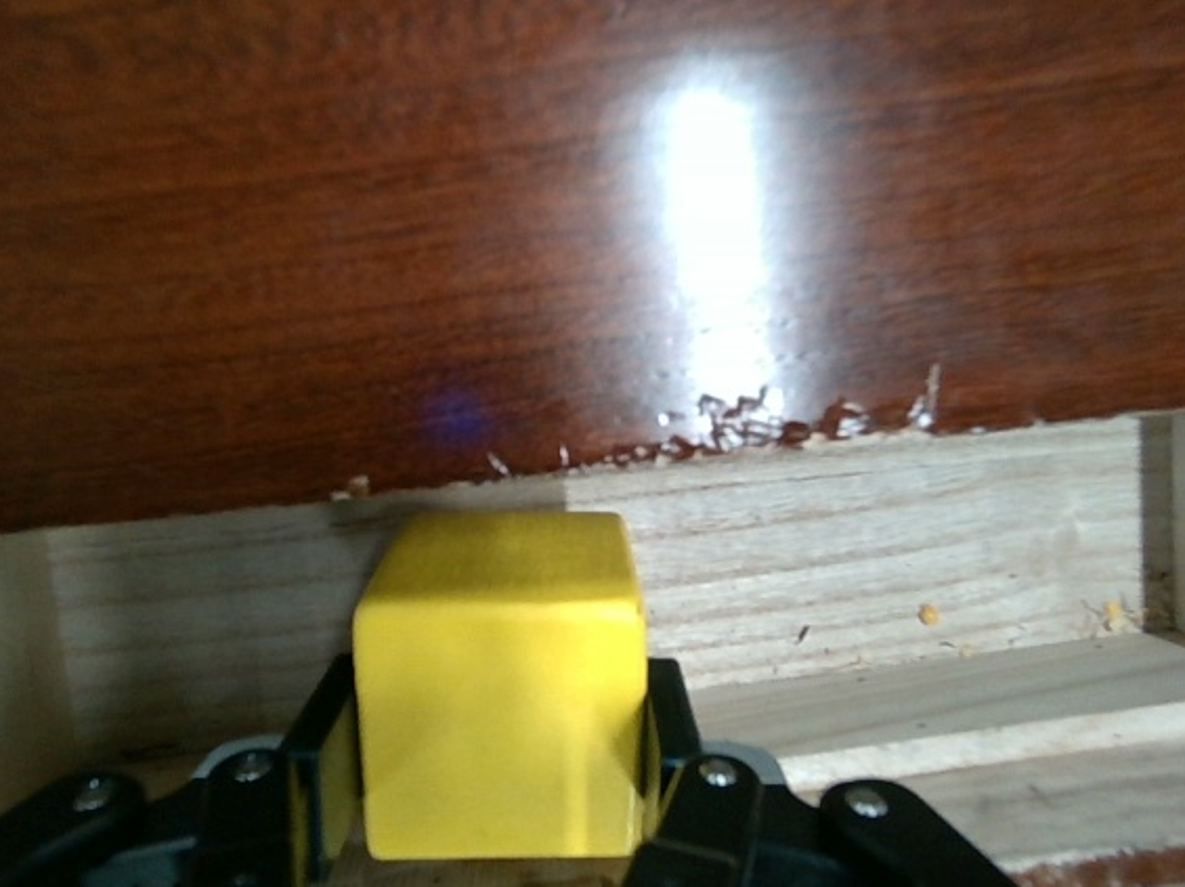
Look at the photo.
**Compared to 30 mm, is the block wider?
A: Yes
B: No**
A

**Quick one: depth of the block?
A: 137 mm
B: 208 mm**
A

